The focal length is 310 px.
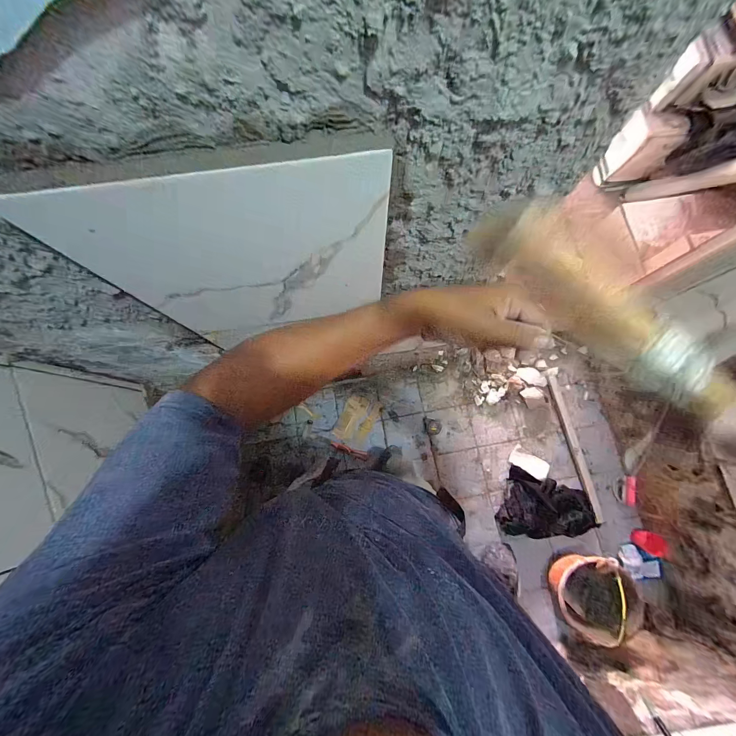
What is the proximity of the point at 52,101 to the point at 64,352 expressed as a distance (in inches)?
26.68

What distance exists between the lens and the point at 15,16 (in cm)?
19.8

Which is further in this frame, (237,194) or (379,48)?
(237,194)

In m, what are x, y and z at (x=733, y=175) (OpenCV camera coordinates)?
(1.528, -0.802, 1.311)

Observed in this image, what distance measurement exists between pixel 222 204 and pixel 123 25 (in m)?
0.244

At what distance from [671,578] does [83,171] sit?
2060 mm

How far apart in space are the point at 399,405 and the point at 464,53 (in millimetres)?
1322

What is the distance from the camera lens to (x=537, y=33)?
0.253 m

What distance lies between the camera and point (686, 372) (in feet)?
0.517

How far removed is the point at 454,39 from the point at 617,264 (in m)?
1.665

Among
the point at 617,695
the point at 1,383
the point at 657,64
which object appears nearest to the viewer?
the point at 657,64

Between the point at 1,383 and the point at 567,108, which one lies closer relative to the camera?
the point at 567,108

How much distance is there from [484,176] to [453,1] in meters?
0.193

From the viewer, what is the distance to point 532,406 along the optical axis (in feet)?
4.865

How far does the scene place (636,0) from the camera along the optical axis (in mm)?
239

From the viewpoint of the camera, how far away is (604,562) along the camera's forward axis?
1151 millimetres

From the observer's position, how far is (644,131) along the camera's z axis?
1432 mm

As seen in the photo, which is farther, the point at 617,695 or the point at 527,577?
the point at 527,577

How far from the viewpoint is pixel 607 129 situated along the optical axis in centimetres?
35.3

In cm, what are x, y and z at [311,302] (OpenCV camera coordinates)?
(-10.3, -12.0, 57.5)

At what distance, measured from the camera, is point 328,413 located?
1.494m

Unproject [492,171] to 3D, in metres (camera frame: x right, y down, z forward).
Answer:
(0.156, -0.245, 0.392)

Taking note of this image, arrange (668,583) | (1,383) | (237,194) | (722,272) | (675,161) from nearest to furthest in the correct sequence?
(237,194)
(1,383)
(722,272)
(668,583)
(675,161)
